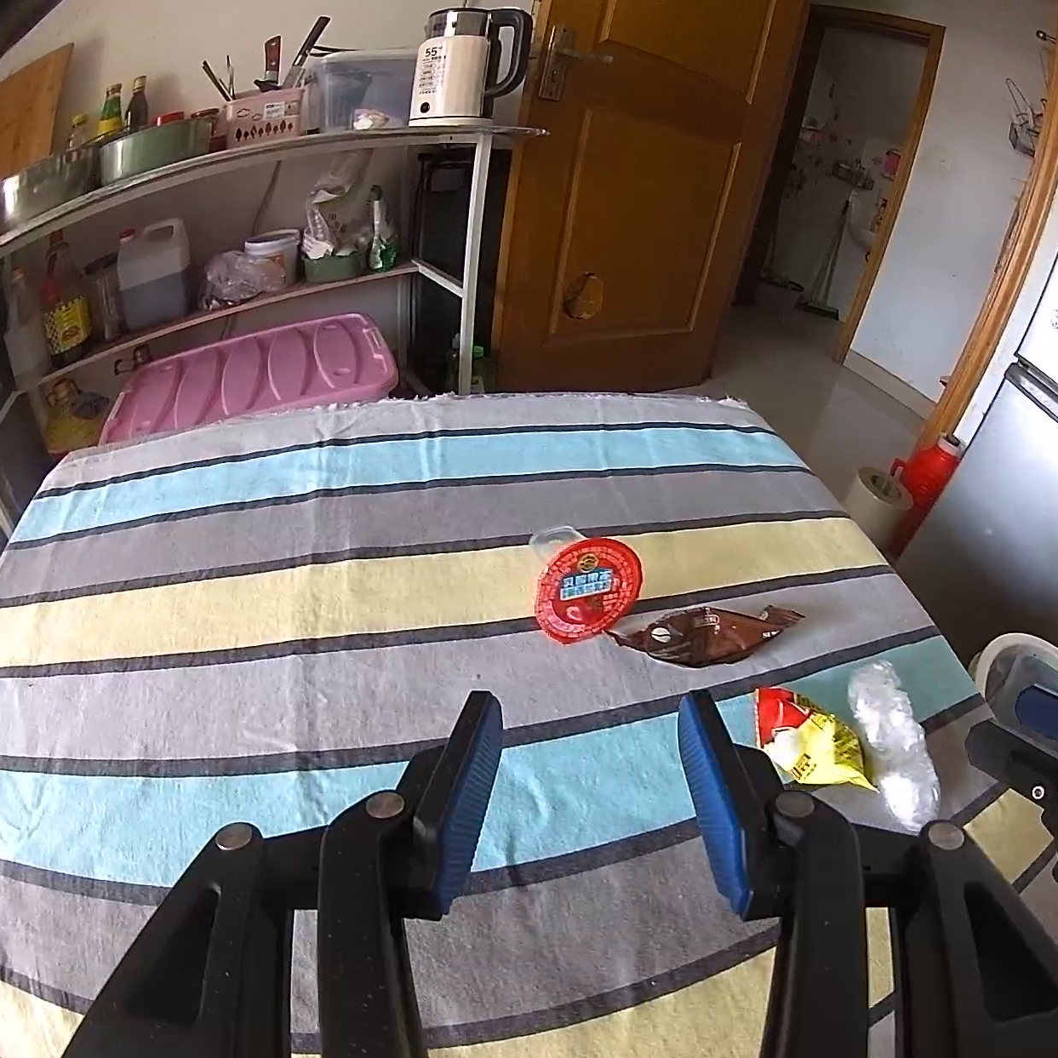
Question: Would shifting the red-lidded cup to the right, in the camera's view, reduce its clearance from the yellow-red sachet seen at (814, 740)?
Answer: Yes.

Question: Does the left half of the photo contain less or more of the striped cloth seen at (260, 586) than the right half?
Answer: More.

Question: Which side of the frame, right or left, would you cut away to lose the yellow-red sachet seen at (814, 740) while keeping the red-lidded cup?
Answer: Right.

